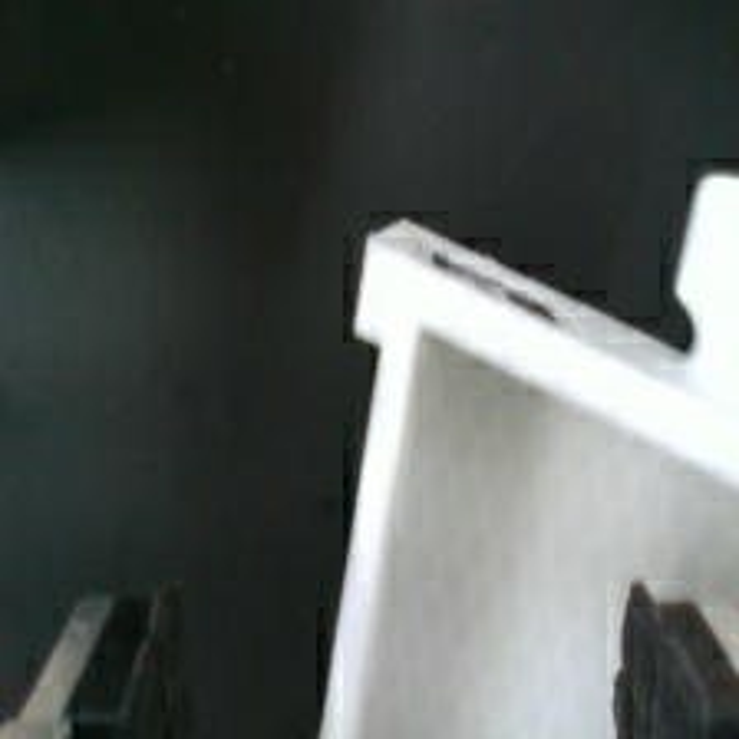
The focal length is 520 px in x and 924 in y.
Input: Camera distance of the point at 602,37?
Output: About 0.102 metres
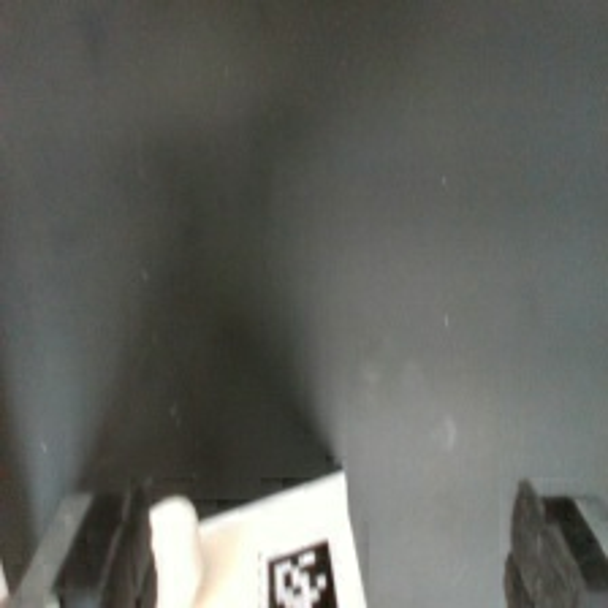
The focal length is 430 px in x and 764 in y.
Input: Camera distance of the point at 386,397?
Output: About 0.159 metres
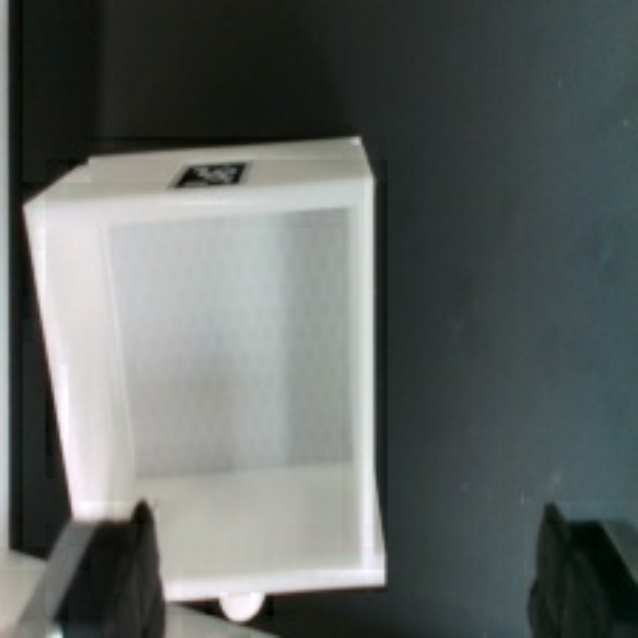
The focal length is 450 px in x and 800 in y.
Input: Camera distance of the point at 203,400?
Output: About 0.191 metres
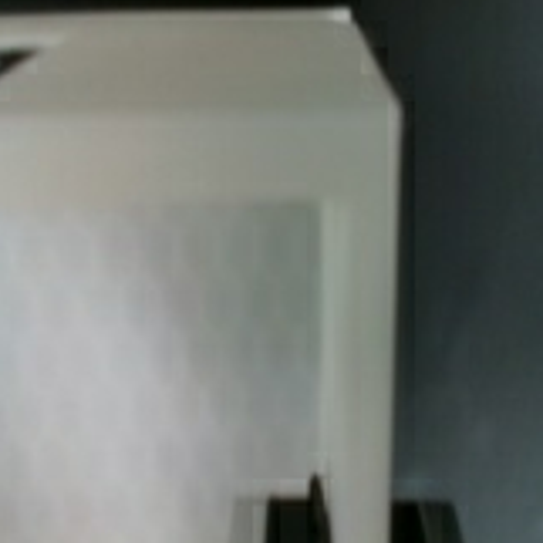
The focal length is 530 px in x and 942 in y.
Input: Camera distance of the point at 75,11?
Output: About 0.108 metres
